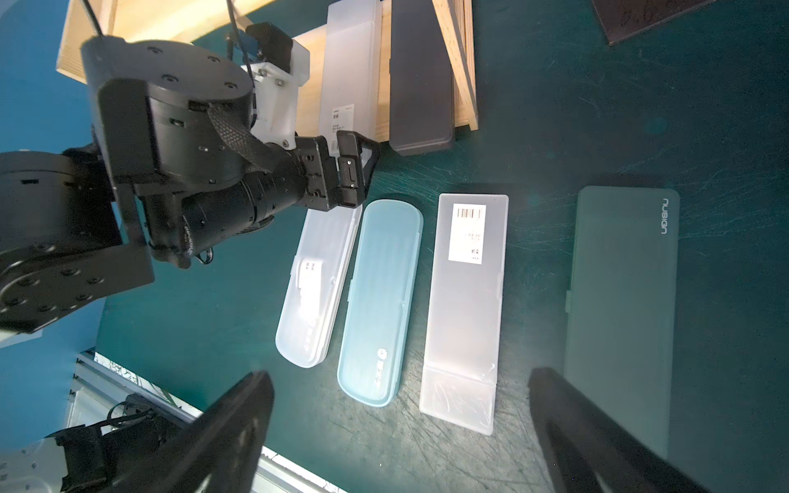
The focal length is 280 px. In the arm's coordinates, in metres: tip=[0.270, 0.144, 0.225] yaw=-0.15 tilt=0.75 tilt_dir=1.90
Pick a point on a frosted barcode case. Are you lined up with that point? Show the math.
Frosted barcode case: at (464, 310)
Where the gripper would land, going straight down: (472, 326)
Offset right in the image ≈ -0.007 m
Offset up in the image ≈ 0.014 m
Image right, in the arm's axes = (cos(yaw), sin(yaw)) = (cos(-0.15), sin(-0.15)) = (0.989, -0.149)
Image up, in the arm's axes = (-sin(yaw), cos(yaw)) = (0.149, 0.989)
Move = offset right · image right + offset up · image up = -0.007 · (0.989, -0.149) + 0.014 · (0.149, 0.989) = (-0.005, 0.015) m
New position = tip + move = (0.270, 0.144) + (-0.005, 0.015) = (0.265, 0.159) m
Distance to move = √((-0.005)² + 0.015²) = 0.016 m
Lined up (within 0.02 m)? 0.016 < 0.02, so yes
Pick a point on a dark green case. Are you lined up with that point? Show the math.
Dark green case: at (623, 286)
Where the gripper would land, going straight down: (472, 326)
Offset right in the image ≈ 0.125 m
Offset up in the image ≈ 0.037 m
Image right, in the arm's axes = (cos(yaw), sin(yaw)) = (cos(-0.15), sin(-0.15)) = (0.989, -0.149)
Image up, in the arm's axes = (-sin(yaw), cos(yaw)) = (0.149, 0.989)
Move = offset right · image right + offset up · image up = 0.125 · (0.989, -0.149) + 0.037 · (0.149, 0.989) = (0.129, 0.018) m
New position = tip + move = (0.270, 0.144) + (0.129, 0.018) = (0.399, 0.162) m
Distance to move = √(0.129² + 0.018²) = 0.130 m
Lined up (within 0.02 m)? 0.130 ≥ 0.02, so no
